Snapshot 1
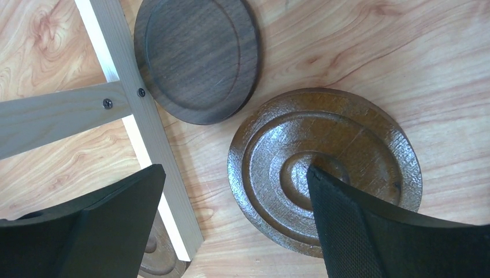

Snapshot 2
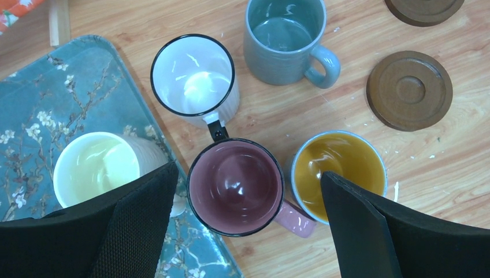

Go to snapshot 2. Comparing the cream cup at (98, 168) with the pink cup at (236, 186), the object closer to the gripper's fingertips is the pink cup.
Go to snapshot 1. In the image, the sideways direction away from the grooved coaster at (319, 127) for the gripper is left.
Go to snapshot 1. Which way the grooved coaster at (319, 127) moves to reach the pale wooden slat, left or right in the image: left.
